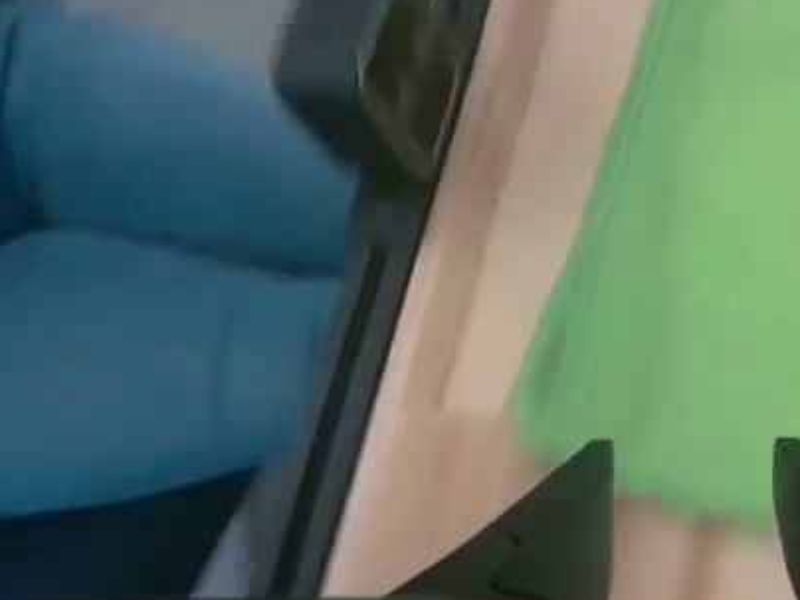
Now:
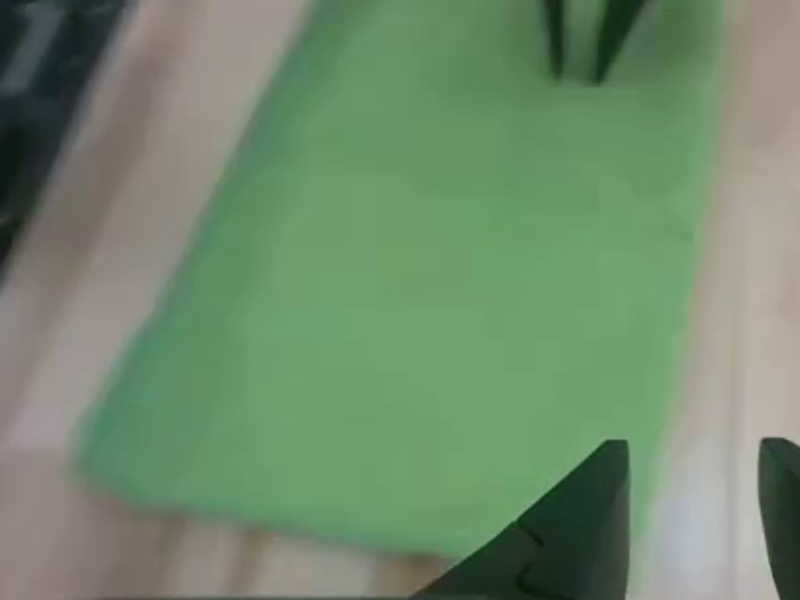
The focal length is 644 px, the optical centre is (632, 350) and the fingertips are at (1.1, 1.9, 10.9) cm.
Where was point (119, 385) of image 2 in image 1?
[546, 343]
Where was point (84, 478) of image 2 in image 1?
[525, 444]
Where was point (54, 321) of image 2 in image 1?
[477, 273]
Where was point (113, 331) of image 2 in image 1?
[533, 281]
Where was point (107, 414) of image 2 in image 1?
[543, 376]
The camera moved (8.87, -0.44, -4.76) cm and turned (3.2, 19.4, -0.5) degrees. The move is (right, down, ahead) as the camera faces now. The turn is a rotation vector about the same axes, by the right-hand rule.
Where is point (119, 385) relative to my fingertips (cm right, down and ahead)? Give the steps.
Match in image 1: (546, 343)
Lens distortion: small
Corrected for the turn = (546, 343) rotated by (-3.2, -19.4, 0.5) degrees = (303, 379)
Shift in x = 303 − 119 = 184 px
Pixels from centre = 303 − 632 = -329 px
Depth = (focal length × move right − pixels from centre × move ahead) / shift = (644 × 8.87 − (-329) × (-4.76)) / 184 = (5712.28 − 1566.04) / 184 = 4146.24 / 184 = 22.5 cm
Right of the camera ≈ -18.2 cm
Down from the camera ≈ 1.2 cm
From the fingertips = (right, down, depth) − fingertips = (-18.2, 1.2, 22.5) − (1.1, 1.9, 10.9) = (-19.3, -0.7, 11.6) cm
Between the fingers? no
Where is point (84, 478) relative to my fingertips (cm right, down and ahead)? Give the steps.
Match in image 1: (525, 444)
Lens distortion: small
Corrected for the turn = (525, 444) rotated by (-3.2, -19.4, 0.5) degrees = (274, 494)
Shift in x = 274 − 84 = 190 px
Pixels from centre = 274 − 632 = -358 px
Depth = (focal length × move right − pixels from centre × move ahead) / shift = (644 × 8.87 − (-358) × (-4.76)) / 190 = (5712.28 − 1704.08) / 190 = 4008.2 / 190 = 21.1 cm
Right of the camera ≈ -18.2 cm
Down from the camera ≈ 4.2 cm
From the fingertips = (right, down, depth) − fingertips = (-18.2, 4.2, 21.1) − (1.1, 1.9, 10.9) = (-19.3, 2.3, 10.2) cm
Between the fingers? no
